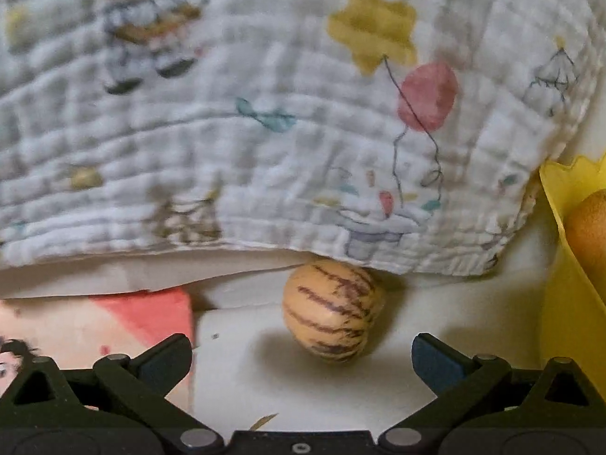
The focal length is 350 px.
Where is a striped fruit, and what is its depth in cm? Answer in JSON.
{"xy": [332, 302], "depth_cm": 16.2}
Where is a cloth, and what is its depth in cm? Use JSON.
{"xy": [353, 96], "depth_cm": 10.8}
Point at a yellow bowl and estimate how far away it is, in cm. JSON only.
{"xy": [579, 328], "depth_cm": 10.4}
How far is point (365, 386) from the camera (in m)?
0.173
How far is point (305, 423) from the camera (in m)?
0.161
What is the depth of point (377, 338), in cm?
19.4
